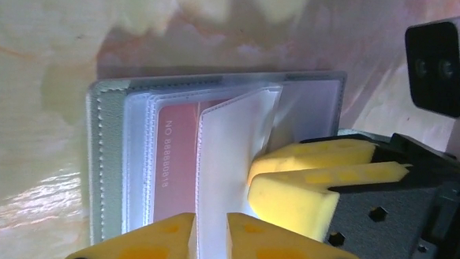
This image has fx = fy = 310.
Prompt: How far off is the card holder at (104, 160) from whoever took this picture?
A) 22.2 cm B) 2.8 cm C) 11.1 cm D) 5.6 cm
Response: C

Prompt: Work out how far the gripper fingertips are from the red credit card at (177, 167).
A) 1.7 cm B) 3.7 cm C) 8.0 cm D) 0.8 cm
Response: B

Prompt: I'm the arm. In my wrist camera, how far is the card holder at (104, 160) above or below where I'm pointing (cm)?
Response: Up: 0.3 cm.

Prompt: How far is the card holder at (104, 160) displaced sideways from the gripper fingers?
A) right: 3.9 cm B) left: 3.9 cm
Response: B

